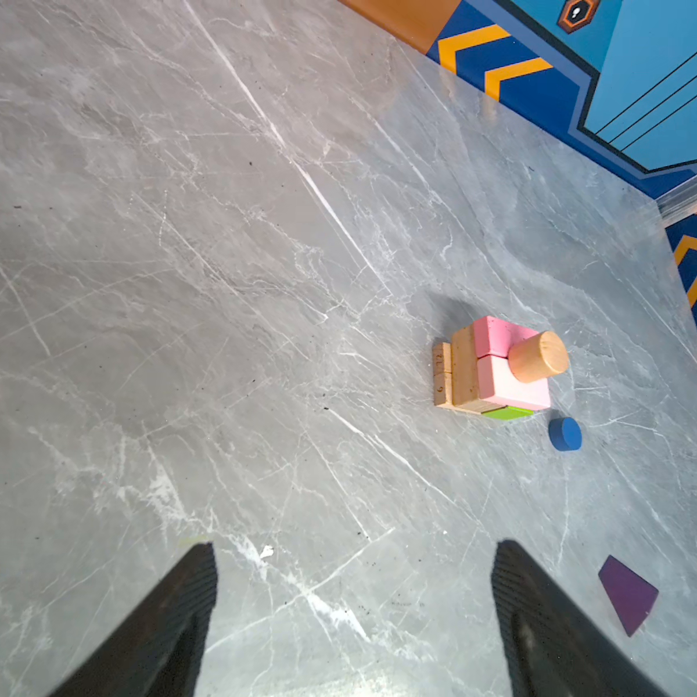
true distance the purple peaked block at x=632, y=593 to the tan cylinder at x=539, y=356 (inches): 10
